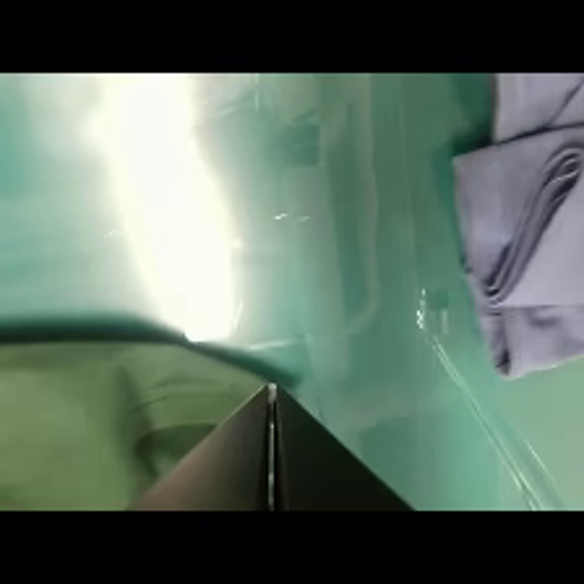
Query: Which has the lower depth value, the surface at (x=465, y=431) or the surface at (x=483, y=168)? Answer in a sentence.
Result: When the surface at (x=465, y=431) and the surface at (x=483, y=168) are compared by distance to the camera, the closer is the surface at (x=483, y=168).
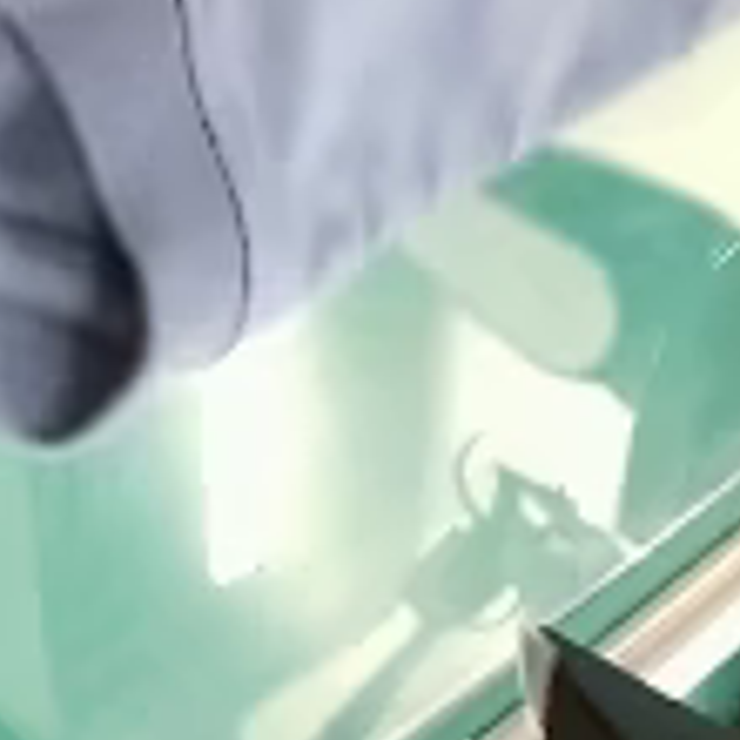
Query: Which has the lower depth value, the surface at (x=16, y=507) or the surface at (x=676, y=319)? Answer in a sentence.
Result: When the surface at (x=16, y=507) and the surface at (x=676, y=319) are compared by distance to the camera, the closer is the surface at (x=16, y=507).
